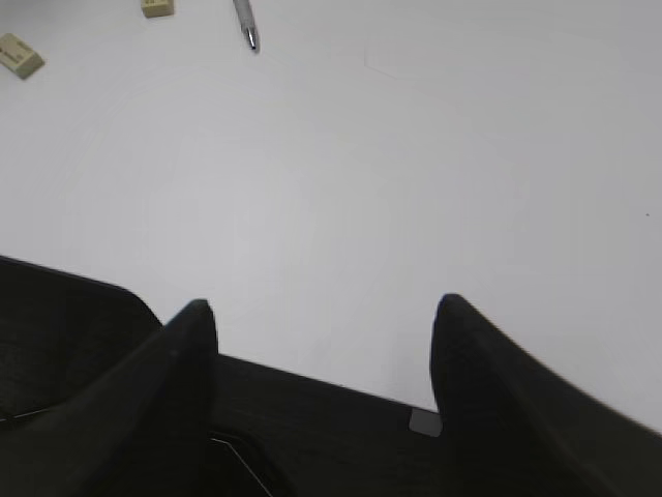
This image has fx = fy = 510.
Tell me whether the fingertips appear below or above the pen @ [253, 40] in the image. Below
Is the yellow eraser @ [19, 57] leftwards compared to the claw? Yep
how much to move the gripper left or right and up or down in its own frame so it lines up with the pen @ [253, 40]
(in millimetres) Left: 50 millimetres; up: 43 millimetres
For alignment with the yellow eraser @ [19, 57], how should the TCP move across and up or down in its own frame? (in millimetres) Left: 218 millimetres; up: 33 millimetres
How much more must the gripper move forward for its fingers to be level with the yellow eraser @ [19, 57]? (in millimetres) About 296 millimetres
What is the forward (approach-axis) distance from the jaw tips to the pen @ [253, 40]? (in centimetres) About 31.1 centimetres
